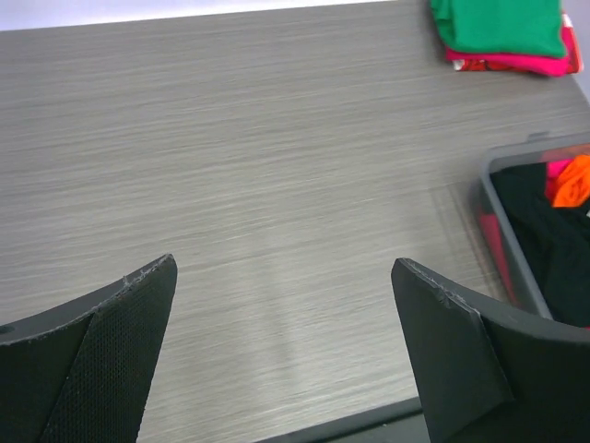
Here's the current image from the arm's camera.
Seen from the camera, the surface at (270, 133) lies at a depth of 587 mm.
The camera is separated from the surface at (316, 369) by 464 mm.
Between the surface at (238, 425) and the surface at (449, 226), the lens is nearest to the surface at (238, 425).
